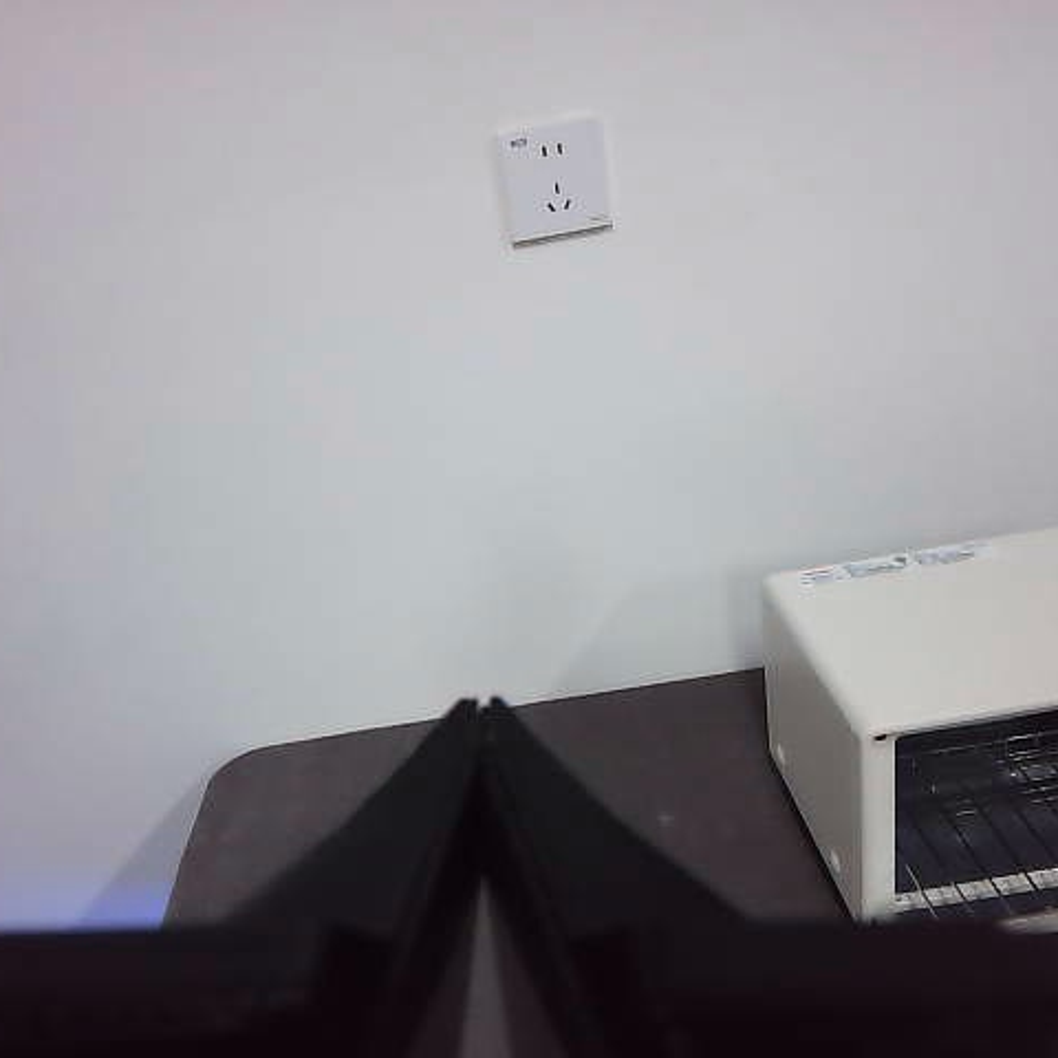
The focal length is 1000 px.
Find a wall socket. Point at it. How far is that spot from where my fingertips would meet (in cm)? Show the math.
Where the fingertips would meet: at (487, 771), depth ~ 12.3 cm
Wall socket: at (554, 164), depth ~ 82.2 cm
Ahead = object depth - fingertip depth = 82.2 - 12.3 = 69.9 cm
Right of the fingertips ~ 6.0 cm
Down from the fingertips ~ -33.0 cm
Total distance = sqrt(ahead**2 + right**2 + down**2) = sqrt(69.9**2 + 6.0**2 + (-33.0)**2) = 77.5 cm
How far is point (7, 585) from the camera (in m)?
0.95
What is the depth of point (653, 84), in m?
0.80
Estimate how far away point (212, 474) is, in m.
0.92
